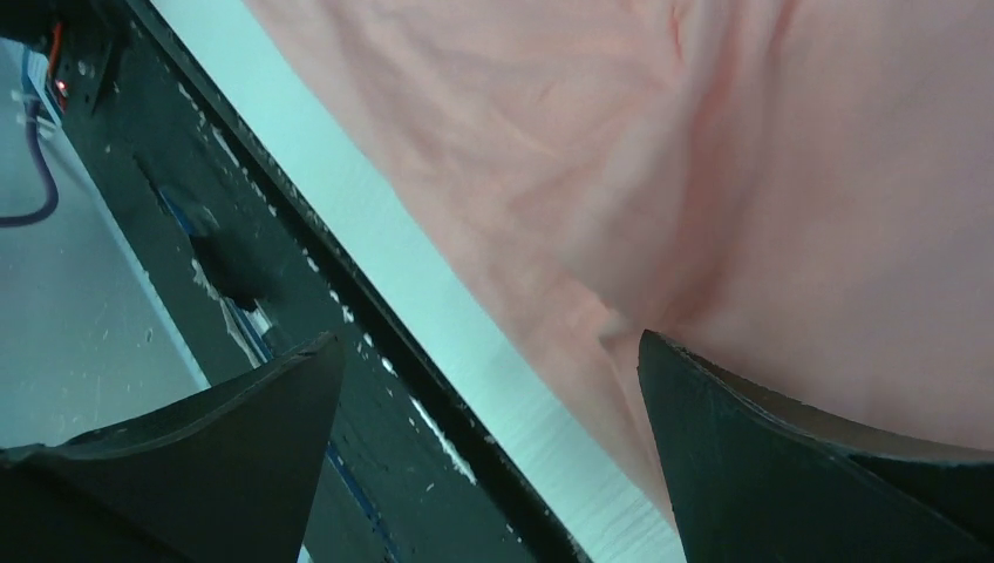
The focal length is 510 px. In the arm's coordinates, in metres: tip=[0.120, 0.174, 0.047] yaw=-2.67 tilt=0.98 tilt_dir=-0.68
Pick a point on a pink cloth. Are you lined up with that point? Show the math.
Pink cloth: at (695, 169)
Going straight down, the gripper lands at: (544, 329)
Error right in the picture ≈ 0.050 m
Error up in the picture ≈ 0.051 m
Picture right, in the arm's axes = (cos(yaw), sin(yaw)) = (cos(-2.67), sin(-2.67)) = (-0.891, -0.454)
Picture up, in the arm's axes = (-sin(yaw), cos(yaw)) = (0.454, -0.891)
Move = error right * picture right + error up * picture up = 0.050 * (-0.891, -0.454) + 0.051 * (0.454, -0.891) = (-0.021, -0.068) m
New position = tip + move = (0.120, 0.174) + (-0.021, -0.068) = (0.099, 0.106) m
Length of the move = sqrt((-0.021)^2 + (-0.068)^2) = 0.071 m
Lined up (within 0.02 m)? 0.071 >= 0.02, so no
